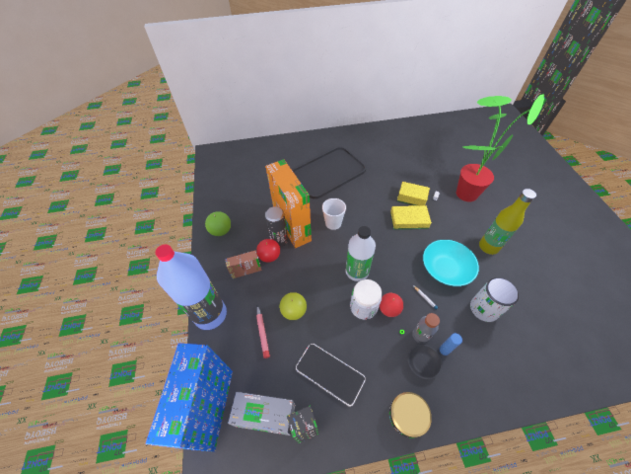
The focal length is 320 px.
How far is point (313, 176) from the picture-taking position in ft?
3.787

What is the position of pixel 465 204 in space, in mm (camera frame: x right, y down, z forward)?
(499, -106, 1068)

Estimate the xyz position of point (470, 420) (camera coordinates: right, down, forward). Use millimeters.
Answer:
(342, 403, 710)

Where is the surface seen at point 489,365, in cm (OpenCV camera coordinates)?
(41.9, 31.0, 77.5)

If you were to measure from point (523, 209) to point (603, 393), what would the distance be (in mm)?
453

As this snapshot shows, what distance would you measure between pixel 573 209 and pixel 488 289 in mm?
550

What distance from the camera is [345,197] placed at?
3.594 feet

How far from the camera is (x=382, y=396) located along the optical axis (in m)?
0.741

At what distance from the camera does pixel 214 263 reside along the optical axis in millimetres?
956

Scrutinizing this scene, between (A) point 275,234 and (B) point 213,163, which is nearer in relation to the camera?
(A) point 275,234

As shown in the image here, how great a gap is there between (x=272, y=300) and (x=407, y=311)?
36.5 centimetres

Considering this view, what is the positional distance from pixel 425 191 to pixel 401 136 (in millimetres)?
335

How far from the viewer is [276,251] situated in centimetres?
91.9

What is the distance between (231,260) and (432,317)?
0.532 metres

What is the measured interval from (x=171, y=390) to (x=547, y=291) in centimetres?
95.3

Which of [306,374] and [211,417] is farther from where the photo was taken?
[306,374]

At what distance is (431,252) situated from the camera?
0.942 m

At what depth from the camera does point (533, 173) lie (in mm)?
1147

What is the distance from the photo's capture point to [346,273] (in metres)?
0.923

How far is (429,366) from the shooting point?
77.3 centimetres

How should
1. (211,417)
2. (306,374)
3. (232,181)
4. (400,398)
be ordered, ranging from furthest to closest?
(232,181), (306,374), (400,398), (211,417)

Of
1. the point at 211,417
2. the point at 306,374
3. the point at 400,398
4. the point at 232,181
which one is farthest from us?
the point at 232,181

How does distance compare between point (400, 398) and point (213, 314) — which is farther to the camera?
point (213, 314)
